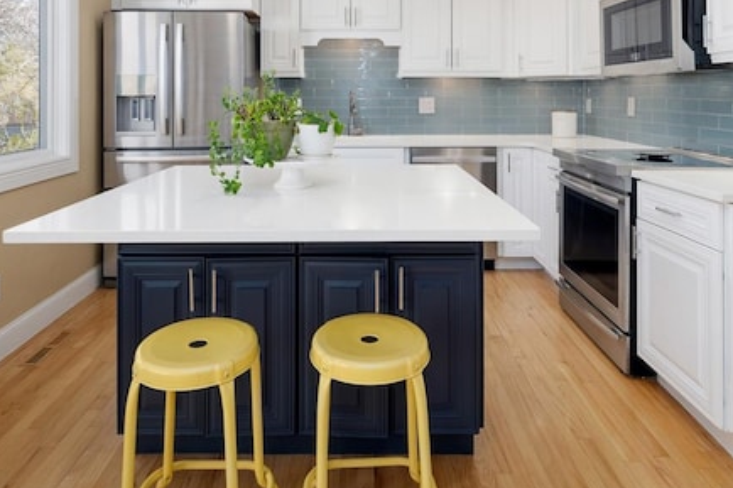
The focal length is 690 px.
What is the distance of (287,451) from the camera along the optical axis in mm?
2381

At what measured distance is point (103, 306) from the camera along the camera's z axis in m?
4.24

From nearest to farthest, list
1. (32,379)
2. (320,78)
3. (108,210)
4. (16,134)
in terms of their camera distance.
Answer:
(108,210), (32,379), (16,134), (320,78)

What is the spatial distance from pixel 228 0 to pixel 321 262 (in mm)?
3138

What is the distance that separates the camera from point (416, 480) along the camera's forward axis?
7.07 feet

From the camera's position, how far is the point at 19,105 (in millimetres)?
3804

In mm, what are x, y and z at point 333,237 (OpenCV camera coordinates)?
(-84, -19, 1790)

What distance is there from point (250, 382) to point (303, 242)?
0.46 m

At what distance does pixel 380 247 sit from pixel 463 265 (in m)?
0.27

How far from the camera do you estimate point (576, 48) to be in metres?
4.56

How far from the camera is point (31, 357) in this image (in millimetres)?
3415

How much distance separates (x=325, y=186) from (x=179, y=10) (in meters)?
2.53

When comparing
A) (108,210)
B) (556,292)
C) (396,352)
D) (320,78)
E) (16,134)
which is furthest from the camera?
(320,78)

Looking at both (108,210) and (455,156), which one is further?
(455,156)

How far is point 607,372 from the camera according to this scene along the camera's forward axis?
3.09 meters

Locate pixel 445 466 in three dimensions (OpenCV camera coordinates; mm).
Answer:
(260, 731, 2304)

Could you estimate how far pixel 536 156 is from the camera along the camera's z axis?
4663 mm

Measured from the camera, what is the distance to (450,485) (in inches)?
86.3

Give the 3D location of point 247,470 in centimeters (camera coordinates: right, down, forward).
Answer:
(-37, 71, 223)

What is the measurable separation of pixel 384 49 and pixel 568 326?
2750mm

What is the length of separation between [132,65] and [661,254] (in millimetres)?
3418

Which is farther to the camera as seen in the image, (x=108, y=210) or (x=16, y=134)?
(x=16, y=134)

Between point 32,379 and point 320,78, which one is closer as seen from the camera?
point 32,379
